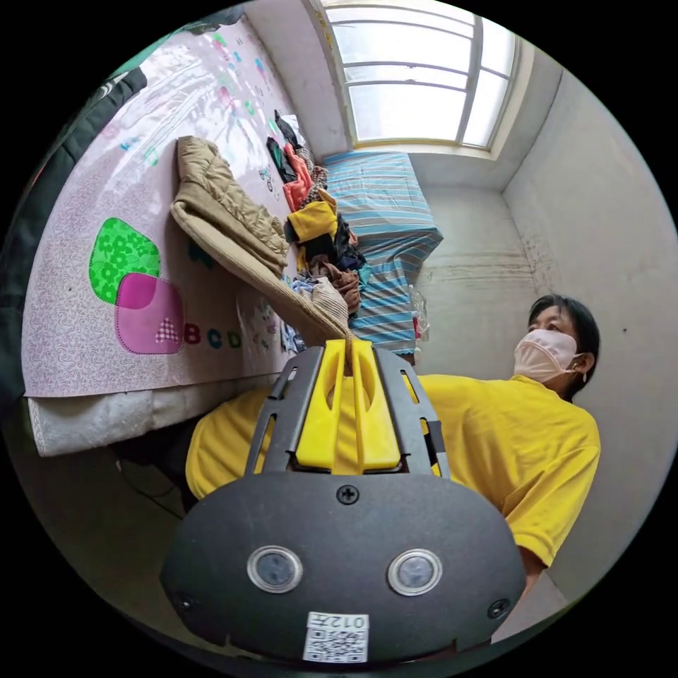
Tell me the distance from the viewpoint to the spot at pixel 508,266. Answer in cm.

183.7

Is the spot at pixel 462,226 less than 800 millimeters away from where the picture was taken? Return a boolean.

false

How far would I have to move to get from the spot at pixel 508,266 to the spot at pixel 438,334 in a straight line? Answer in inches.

53.4

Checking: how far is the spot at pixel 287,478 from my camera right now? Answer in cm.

5.0

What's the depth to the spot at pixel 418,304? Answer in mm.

1537

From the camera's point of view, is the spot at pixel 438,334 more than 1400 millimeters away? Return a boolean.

true

